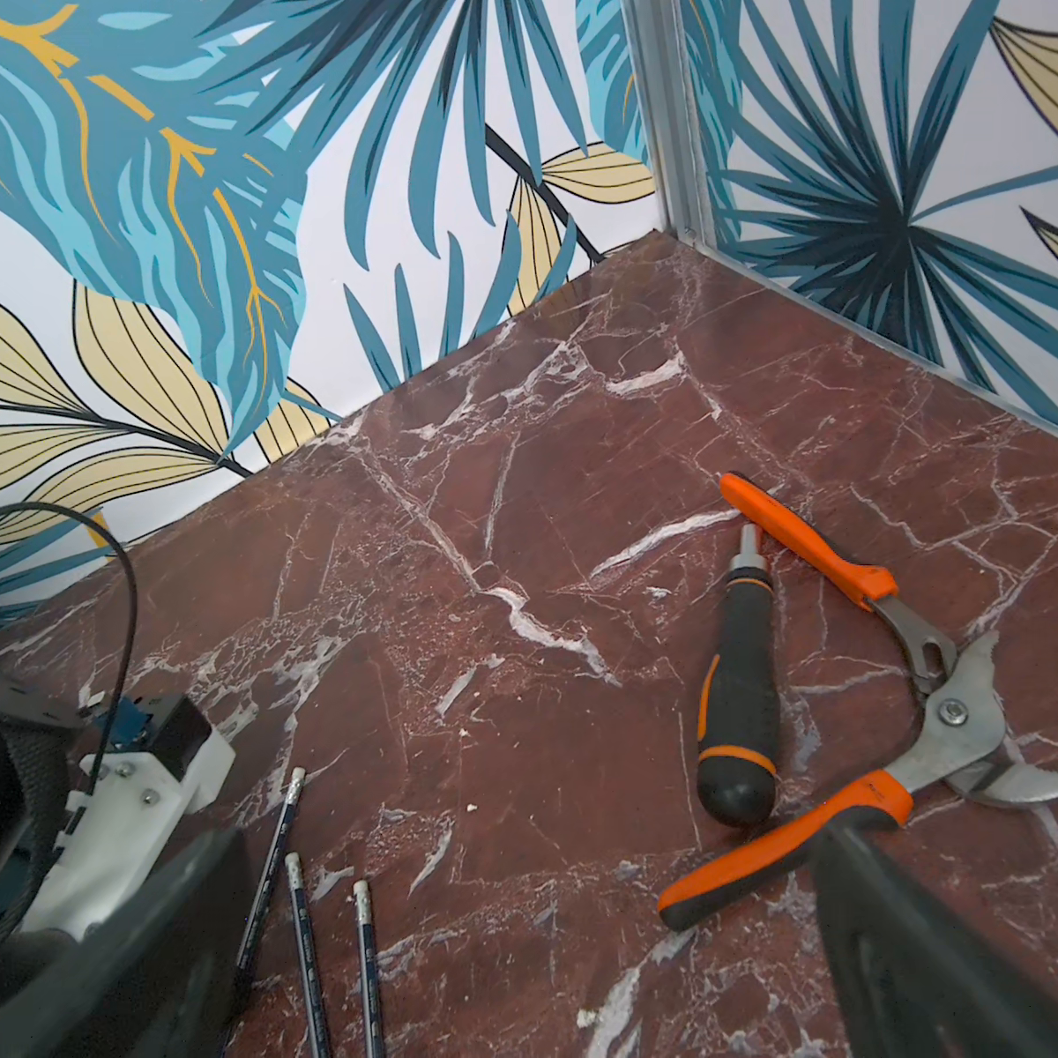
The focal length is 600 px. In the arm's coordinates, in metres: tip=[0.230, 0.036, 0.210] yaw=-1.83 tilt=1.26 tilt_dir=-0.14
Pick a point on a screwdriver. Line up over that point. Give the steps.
Screwdriver: pixel (737, 696)
Spot straight below the gripper: (715, 1030)
Gap right in the picture ≈ 0.037 m
Gap up in the picture ≈ 0.106 m
Picture right, in the arm's axes = (cos(yaw), sin(yaw)) = (cos(-1.83), sin(-1.83)) = (-0.256, -0.967)
Picture up, in the arm's axes = (-sin(yaw), cos(yaw)) = (0.967, -0.256)
Move = gap right × picture right + gap up × picture up = 0.037 × (-0.256, -0.967) + 0.106 × (0.967, -0.256) = (0.093, -0.063) m
Goal = tip + move = (0.230, 0.036) + (0.093, -0.063) = (0.323, -0.027) m
Distance to move = √(0.093² + (-0.063)²) = 0.112 m
Lined up already (within 0.02 m)? 0.112 ≥ 0.02, so no
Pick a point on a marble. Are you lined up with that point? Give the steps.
Marble: pixel (431, 611)
Spot straight below the gripper: (715, 1030)
Gap right in the picture ≈ -0.145 m
Gap up in the picture ≈ 0.214 m
Picture right, in the arm's axes = (cos(yaw), sin(yaw)) = (cos(-1.83), sin(-1.83)) = (-0.256, -0.967)
Picture up, in the arm's axes = (-sin(yaw), cos(yaw)) = (0.967, -0.256)
Move = gap right × picture right + gap up × picture up = -0.145 × (-0.256, -0.967) + 0.214 × (0.967, -0.256) = (0.244, 0.085) m
Goal = tip + move = (0.230, 0.036) + (0.244, 0.085) = (0.474, 0.121) m
Distance to move = √(0.244² + 0.085²) = 0.258 m
Lined up (within 0.02 m)? 0.258 ≥ 0.02, so no
